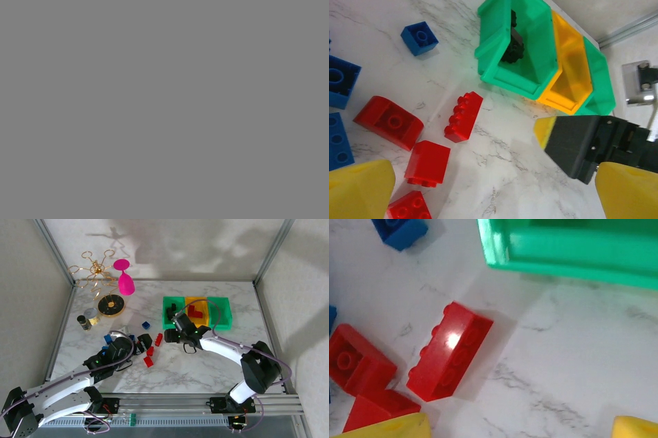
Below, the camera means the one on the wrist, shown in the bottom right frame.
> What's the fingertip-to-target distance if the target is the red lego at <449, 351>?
approx 8.9 cm
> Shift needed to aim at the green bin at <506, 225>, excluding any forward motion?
Jog 0.9 cm left and 5.8 cm up.
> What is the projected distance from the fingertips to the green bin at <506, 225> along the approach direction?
9.5 cm more.
